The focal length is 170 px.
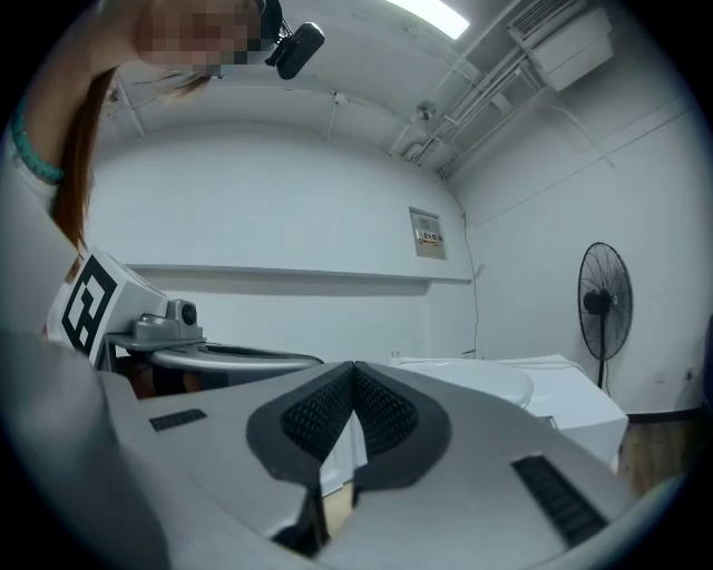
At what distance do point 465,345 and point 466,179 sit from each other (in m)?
2.01

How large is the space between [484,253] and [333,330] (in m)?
1.76

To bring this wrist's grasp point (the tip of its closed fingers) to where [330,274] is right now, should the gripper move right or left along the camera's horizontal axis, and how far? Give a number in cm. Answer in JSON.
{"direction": "left", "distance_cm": 18.9}

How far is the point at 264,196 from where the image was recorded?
1080mm

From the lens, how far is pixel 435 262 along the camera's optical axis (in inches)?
60.30

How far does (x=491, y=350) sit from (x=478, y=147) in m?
2.35

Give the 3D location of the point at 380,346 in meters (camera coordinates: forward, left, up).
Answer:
(1.298, -0.188, -0.537)

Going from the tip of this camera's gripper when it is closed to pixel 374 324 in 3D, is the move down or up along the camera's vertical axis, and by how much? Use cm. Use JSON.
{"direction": "down", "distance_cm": 30.2}

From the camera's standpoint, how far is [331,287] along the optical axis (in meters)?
1.26

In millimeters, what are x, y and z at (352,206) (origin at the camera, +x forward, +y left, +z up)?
(1331, 38, 617)

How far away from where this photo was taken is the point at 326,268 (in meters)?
1.14

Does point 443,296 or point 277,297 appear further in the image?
point 443,296

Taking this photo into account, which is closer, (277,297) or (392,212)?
(277,297)

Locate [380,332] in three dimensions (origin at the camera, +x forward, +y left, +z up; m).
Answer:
(1.325, -0.189, -0.422)

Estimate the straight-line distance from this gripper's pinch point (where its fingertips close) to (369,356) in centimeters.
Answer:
126.8

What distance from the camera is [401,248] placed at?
55.58 inches

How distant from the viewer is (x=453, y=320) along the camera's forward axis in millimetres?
1530

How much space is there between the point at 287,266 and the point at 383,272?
703mm

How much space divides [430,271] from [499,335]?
3.347 feet

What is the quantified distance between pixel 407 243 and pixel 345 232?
22.48 inches

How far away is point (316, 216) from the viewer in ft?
3.92

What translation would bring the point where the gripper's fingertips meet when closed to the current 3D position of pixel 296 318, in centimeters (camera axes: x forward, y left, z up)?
(101.5, 41.4, -21.6)

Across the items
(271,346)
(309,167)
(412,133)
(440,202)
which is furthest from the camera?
(440,202)

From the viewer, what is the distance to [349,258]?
3.983ft

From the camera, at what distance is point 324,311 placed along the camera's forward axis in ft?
3.95

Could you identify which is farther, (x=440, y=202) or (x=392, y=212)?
(x=440, y=202)

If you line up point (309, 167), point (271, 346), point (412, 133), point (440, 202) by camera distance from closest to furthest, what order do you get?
point (271, 346), point (309, 167), point (412, 133), point (440, 202)
